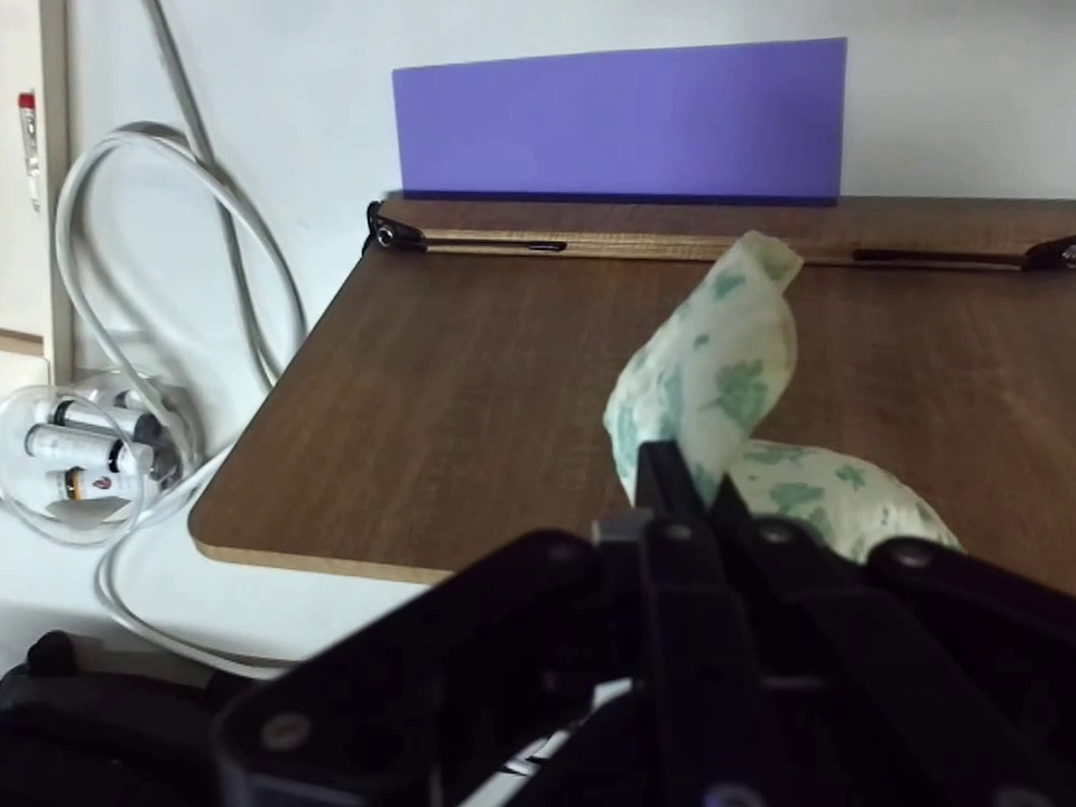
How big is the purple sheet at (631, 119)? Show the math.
Actual size ≈ 26.1 cm
Endpoints: (397, 119), (842, 119)
Size in pixels = 842 - 397 = 445 px
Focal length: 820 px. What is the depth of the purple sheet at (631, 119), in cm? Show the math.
Distance from the camera = focal length × actual size / size in pixels = 820 × 26.1 / 445 = 48.1 cm
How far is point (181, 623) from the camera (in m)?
0.673
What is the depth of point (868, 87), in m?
0.451
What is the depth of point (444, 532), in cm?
31.9
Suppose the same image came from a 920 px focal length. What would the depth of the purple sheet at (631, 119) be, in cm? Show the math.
Distance from the camera = focal length × actual size / size in pixels = 920 × 26.1 / 445 = 54.0 cm
